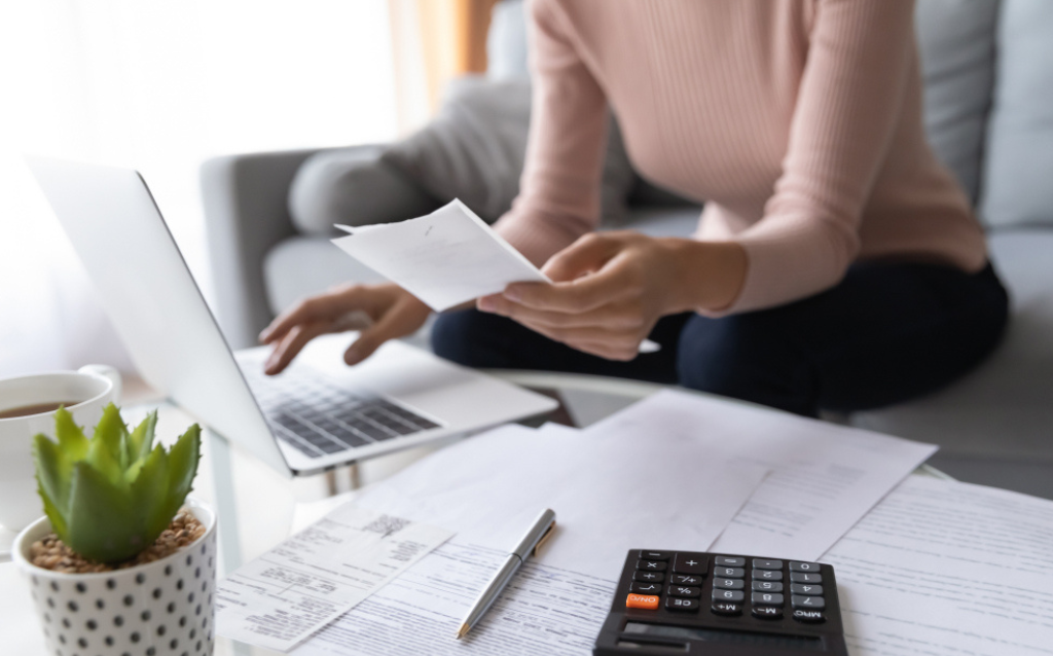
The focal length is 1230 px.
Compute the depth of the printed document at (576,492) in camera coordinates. Roughly 76.8 centimeters from the viewpoint.
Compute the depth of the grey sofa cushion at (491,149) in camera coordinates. Roughly 188.4 centimeters from the viewpoint.
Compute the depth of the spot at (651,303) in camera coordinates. Roughly 86.0 centimeters from the viewpoint.
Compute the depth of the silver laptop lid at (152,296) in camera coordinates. Roughly 80.1 centimeters from the viewpoint.
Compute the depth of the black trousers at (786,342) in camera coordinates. Roughly 103.1 centimeters from the viewpoint.
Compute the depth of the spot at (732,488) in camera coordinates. Roughly 76.2 centimeters from the viewpoint.
